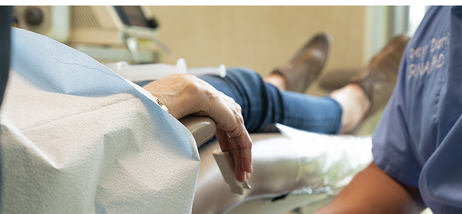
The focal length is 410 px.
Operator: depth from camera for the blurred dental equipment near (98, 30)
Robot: approx. 1.24 metres
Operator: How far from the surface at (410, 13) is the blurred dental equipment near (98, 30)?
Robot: approx. 1.20 metres
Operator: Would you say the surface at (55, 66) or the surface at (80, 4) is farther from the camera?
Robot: the surface at (80, 4)
